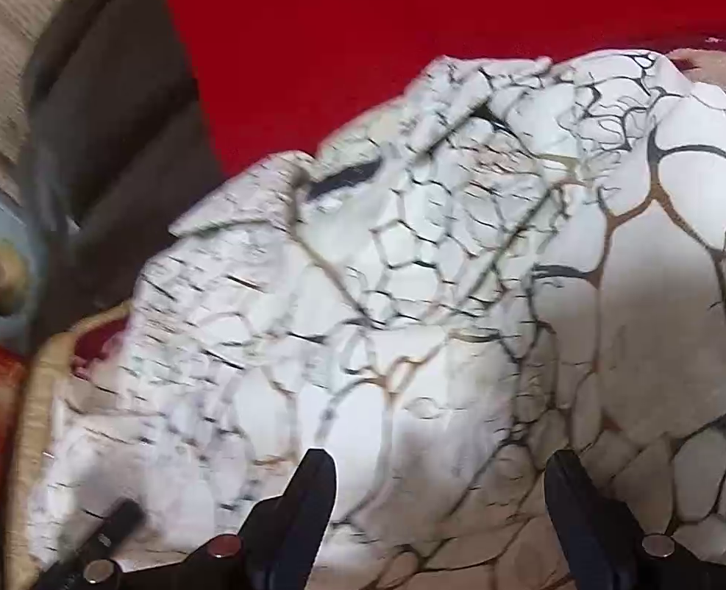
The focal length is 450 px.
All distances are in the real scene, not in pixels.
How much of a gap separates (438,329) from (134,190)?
56.2 cm

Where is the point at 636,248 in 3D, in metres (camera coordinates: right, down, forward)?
(0.079, -0.015, 0.114)

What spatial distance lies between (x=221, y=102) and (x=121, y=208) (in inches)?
11.92

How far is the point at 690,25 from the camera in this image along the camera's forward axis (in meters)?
0.23

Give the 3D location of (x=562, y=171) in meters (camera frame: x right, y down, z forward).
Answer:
(0.080, -0.052, 0.168)

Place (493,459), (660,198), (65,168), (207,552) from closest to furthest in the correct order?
(207,552), (660,198), (493,459), (65,168)

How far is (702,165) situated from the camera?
10.1 cm

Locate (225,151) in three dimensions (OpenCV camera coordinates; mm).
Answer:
(-147, -151, 445)

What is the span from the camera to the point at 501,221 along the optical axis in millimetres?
195

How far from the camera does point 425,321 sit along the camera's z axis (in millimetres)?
205

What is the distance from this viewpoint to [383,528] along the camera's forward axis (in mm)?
158

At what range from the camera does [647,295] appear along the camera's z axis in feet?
0.35

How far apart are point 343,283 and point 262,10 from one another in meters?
0.30

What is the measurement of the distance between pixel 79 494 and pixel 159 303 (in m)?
0.16

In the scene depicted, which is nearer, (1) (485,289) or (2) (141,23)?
(1) (485,289)

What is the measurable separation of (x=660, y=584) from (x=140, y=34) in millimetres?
661

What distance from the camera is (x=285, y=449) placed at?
19.7cm

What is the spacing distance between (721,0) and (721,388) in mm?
336

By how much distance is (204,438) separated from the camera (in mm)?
234

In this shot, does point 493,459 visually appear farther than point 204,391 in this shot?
No

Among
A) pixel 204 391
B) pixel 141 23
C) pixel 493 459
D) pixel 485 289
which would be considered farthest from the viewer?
pixel 141 23

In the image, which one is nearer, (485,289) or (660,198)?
(660,198)

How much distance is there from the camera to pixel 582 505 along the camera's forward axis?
0.255 ft
